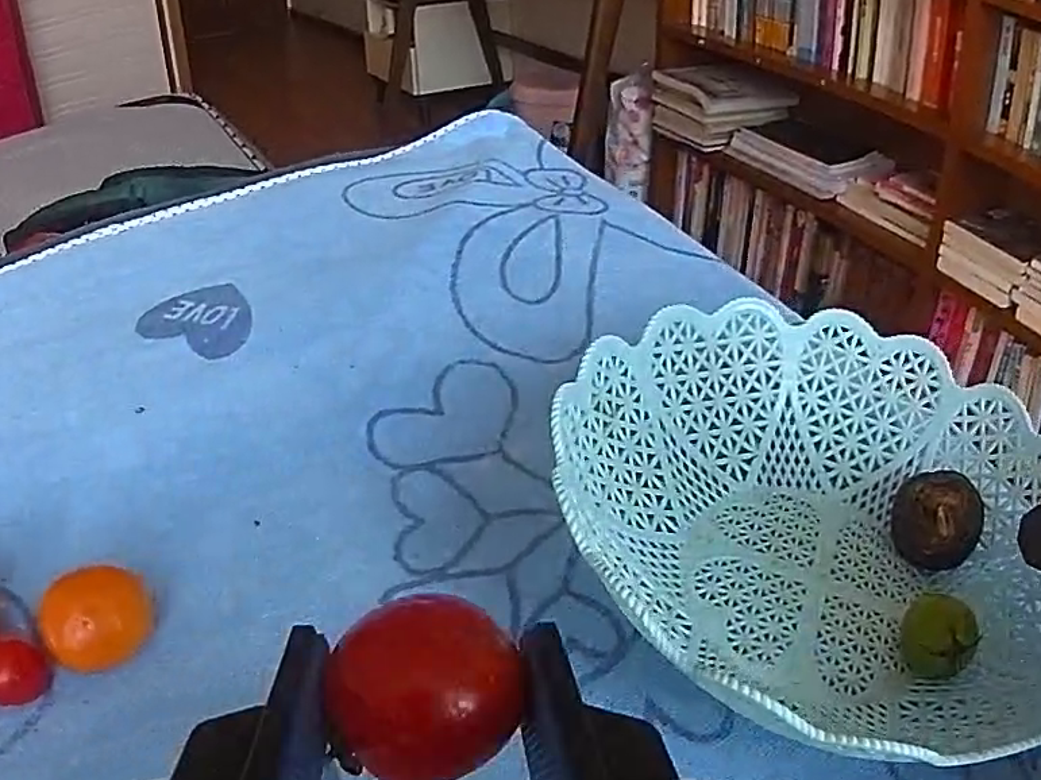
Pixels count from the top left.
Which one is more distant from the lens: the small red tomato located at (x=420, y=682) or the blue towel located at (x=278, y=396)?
The blue towel.

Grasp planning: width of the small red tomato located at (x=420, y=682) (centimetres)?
Roughly 2.6 cm.

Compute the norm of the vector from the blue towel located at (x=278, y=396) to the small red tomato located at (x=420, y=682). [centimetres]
Roughly 29.0 cm.

